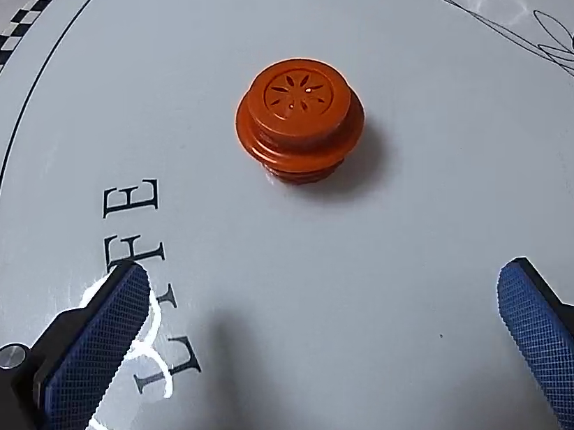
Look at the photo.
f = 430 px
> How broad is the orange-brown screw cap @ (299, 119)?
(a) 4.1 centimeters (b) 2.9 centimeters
a
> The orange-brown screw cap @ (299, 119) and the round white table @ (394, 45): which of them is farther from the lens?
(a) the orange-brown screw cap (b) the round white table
b
